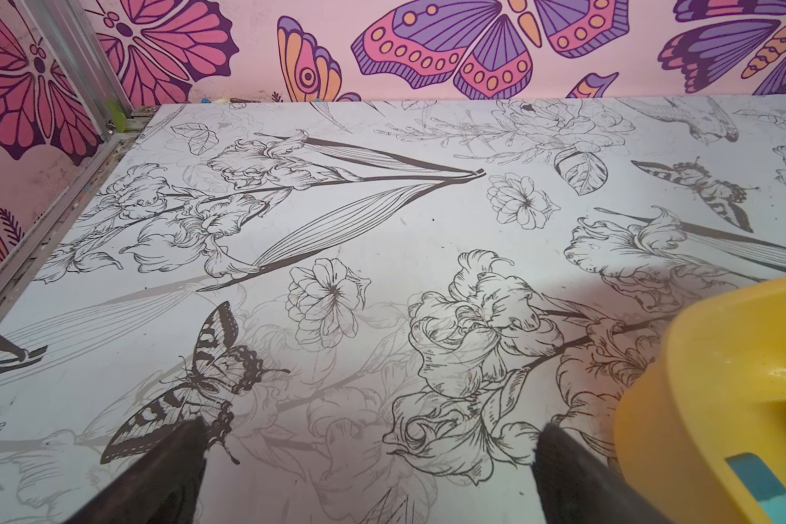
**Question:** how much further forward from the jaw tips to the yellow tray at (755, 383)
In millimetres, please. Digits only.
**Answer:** 68

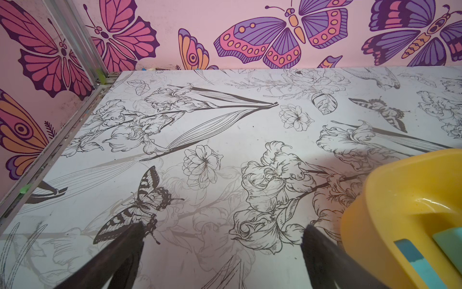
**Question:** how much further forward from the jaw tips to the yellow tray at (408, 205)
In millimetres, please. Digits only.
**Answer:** 68

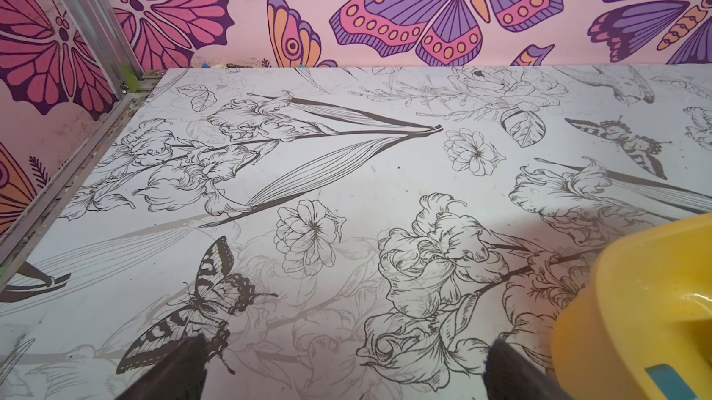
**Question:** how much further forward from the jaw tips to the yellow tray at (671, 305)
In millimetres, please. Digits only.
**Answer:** 70

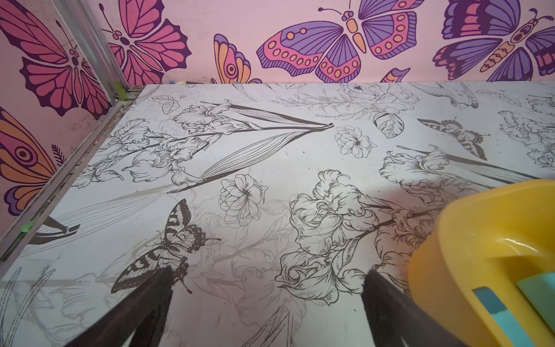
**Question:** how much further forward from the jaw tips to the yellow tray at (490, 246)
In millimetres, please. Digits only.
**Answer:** 70

